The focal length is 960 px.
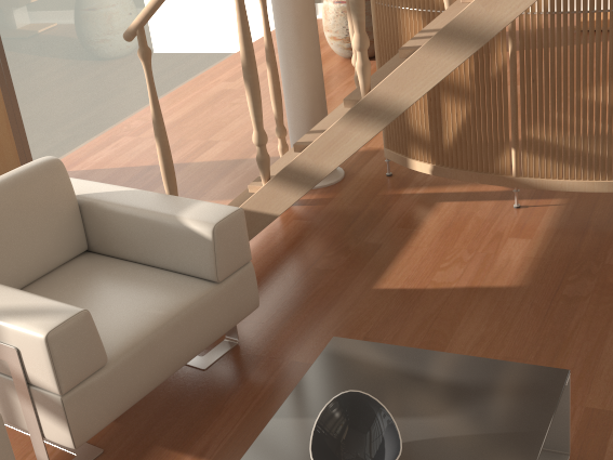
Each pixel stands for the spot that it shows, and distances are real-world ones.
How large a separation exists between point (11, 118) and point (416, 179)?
2244 millimetres

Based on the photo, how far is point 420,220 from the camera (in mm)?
4271

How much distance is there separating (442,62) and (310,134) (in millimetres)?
668

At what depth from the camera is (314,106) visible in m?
4.62

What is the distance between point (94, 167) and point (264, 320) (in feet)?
7.16

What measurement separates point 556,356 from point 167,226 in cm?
136

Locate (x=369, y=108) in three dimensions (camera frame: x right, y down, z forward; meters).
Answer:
(0.20, -0.39, 3.11)

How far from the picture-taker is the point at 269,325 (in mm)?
3601

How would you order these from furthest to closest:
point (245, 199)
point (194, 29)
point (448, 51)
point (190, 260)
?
point (194, 29), point (245, 199), point (190, 260), point (448, 51)

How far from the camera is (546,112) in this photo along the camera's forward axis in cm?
402

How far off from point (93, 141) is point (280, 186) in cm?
276

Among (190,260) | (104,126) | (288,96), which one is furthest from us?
(104,126)

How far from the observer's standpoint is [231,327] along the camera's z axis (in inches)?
127

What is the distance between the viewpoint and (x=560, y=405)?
2664 mm

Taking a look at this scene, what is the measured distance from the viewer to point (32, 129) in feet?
17.7

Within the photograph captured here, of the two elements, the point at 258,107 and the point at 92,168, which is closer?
the point at 258,107

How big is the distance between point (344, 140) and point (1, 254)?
3.94ft

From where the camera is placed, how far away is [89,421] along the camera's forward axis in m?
2.74

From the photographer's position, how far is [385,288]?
3.75 m

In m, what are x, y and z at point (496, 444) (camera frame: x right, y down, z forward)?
(0.47, 0.53, 2.36)

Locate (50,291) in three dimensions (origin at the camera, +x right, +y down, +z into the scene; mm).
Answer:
(-857, 206, 3179)

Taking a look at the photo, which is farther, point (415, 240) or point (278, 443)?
point (415, 240)

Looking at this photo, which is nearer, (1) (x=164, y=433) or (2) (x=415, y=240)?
(1) (x=164, y=433)
